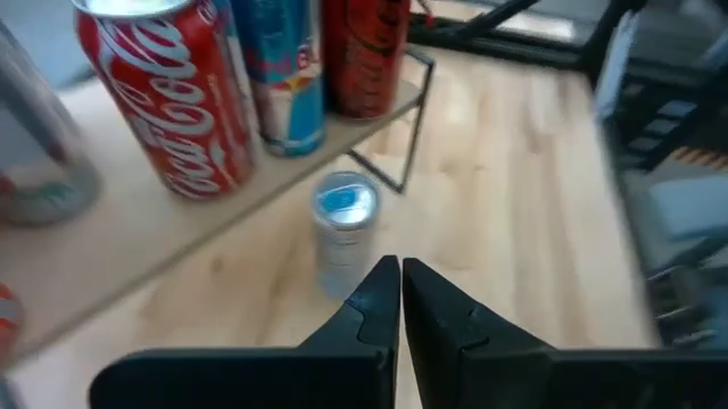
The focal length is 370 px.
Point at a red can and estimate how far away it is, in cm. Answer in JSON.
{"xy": [152, 41], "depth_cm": 15.7}
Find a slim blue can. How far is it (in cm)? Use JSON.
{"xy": [276, 23], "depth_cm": 19.3}
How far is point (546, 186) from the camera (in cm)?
46.9
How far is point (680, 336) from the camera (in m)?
0.345
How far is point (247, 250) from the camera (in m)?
0.386
